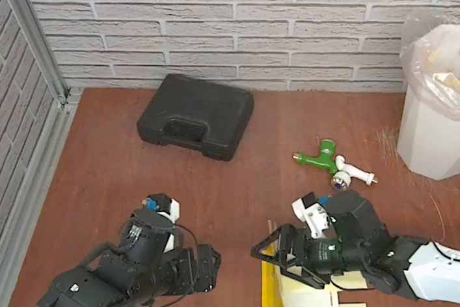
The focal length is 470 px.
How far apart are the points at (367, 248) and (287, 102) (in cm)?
60.2
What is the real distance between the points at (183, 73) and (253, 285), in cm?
58.2
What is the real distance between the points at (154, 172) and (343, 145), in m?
0.45
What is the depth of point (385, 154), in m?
1.11
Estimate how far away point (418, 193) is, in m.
1.04
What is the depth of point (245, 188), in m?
1.05
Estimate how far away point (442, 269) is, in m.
0.59
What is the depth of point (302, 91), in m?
1.26
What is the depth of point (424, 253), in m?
0.63
